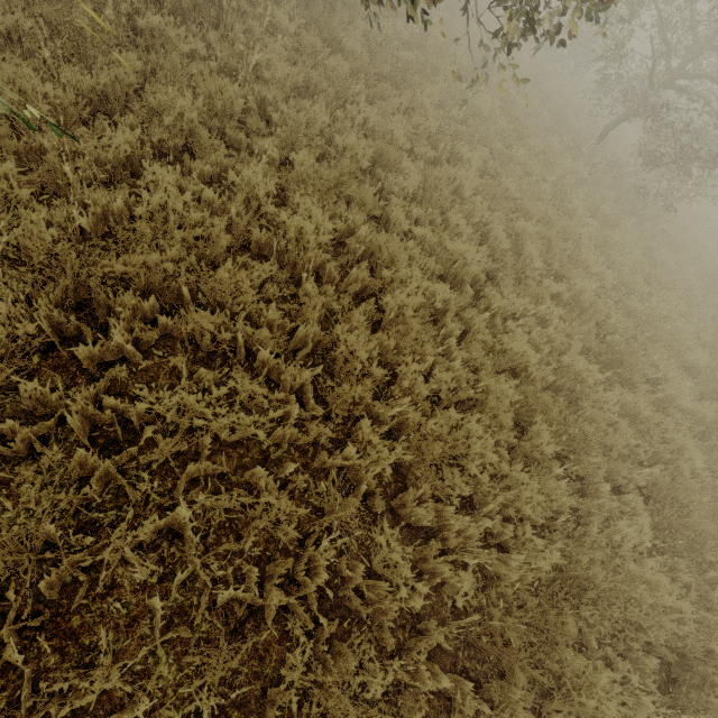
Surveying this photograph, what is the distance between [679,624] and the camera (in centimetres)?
390

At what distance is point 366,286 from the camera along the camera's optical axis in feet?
14.6

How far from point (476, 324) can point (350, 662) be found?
382cm

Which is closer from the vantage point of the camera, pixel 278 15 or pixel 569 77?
pixel 278 15

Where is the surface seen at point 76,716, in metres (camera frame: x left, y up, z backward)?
(1.53, -1.94, -1.95)

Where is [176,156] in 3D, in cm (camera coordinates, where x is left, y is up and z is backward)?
(222, 247, -438)

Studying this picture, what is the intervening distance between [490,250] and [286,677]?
633 centimetres

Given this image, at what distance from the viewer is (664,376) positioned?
6.64 metres

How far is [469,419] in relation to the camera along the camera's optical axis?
3.59m

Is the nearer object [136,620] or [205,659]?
[205,659]

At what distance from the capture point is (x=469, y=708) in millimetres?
2506

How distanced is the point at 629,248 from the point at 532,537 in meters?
9.10

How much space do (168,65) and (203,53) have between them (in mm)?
1087

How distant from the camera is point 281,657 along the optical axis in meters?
2.45

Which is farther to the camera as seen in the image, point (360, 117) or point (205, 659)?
point (360, 117)

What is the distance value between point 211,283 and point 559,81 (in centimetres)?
2251

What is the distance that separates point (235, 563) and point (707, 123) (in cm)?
1727

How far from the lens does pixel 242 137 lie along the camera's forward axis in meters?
4.79

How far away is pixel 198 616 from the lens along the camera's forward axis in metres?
2.17

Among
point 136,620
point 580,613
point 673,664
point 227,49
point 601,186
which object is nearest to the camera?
point 136,620

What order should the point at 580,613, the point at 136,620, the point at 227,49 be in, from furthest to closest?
the point at 227,49 → the point at 580,613 → the point at 136,620

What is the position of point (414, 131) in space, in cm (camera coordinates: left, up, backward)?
(-112, 457, -722)

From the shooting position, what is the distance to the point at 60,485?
239 centimetres
